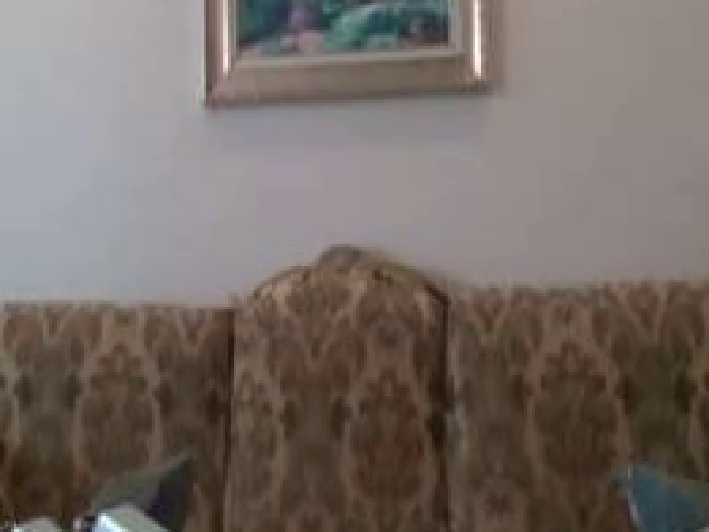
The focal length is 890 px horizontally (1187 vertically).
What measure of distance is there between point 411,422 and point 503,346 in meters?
0.26

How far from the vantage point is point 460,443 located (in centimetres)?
208.9

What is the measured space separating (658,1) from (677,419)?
873 mm

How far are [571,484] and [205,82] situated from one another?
1272 millimetres

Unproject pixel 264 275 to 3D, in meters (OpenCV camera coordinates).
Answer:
(-0.249, 0.016, 2.471)

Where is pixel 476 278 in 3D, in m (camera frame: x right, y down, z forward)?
(0.331, 0.021, 2.411)

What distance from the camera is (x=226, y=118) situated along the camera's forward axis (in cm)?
248.7

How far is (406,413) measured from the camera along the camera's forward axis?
2.12m

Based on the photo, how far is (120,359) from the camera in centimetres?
220.5

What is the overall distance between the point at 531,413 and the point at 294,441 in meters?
0.56

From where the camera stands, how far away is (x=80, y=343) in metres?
2.23

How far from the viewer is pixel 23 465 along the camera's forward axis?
216.9cm

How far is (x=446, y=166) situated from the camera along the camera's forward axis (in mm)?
2427

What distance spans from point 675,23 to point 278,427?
1323 millimetres

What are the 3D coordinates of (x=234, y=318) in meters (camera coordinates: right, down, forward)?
(-0.303, 0.097, 2.261)

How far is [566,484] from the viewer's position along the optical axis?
2.02 metres

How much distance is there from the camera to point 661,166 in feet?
7.75
